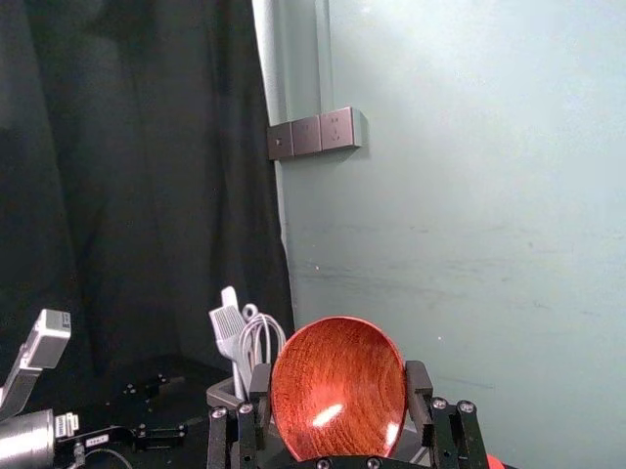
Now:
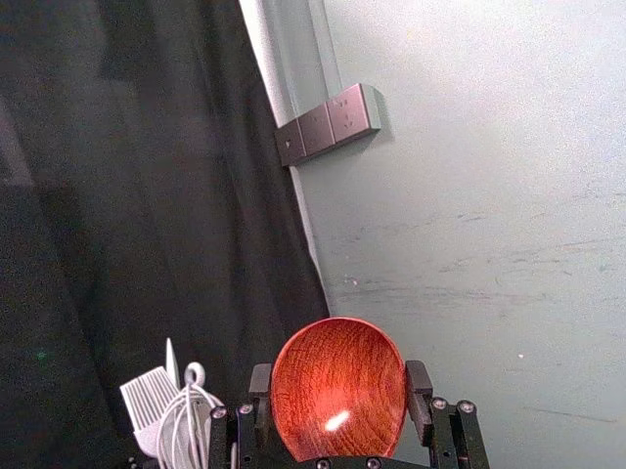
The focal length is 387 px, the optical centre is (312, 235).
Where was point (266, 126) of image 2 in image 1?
[260, 122]
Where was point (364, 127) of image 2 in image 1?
[349, 143]
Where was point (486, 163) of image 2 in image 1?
[439, 190]
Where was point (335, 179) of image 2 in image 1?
[315, 179]
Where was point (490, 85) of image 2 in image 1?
[451, 133]
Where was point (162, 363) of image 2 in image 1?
[141, 317]
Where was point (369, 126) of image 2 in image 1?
[353, 143]
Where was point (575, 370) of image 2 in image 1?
[475, 351]
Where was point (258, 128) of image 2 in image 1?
[253, 122]
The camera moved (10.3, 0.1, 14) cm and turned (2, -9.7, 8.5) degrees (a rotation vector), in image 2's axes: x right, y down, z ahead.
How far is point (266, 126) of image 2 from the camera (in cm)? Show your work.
In image 1: (260, 122)
Lens distortion: small
Corrected for the turn = (260, 122) rotated by (-2, 9.7, -8.5) degrees = (311, 142)
Parallax in x = 311 - 266 = 45 px
Pixels from centre = 311 - 312 = -1 px
Depth = (focal length × move right - pixels from centre × move ahead) / parallax = (387 × 10.3 - (-1) × 14) / 45 = (3986.1 - (-14)) / 45 = 4000.1 / 45 = 88.9 cm
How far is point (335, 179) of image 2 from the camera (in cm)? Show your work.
In image 1: (315, 179)
Lens distortion: small
Corrected for the turn = (315, 179) rotated by (-2, 9.7, -8.5) degrees = (373, 187)
Parallax in x = 373 - 335 = 38 px
Pixels from centre = 373 - 312 = 61 px
Depth = (focal length × move right - pixels from centre × move ahead) / parallax = (387 × 10.3 - 61 × 14) / 38 = (3986.1 - 854) / 38 = 3132.1 / 38 = 82.4 cm
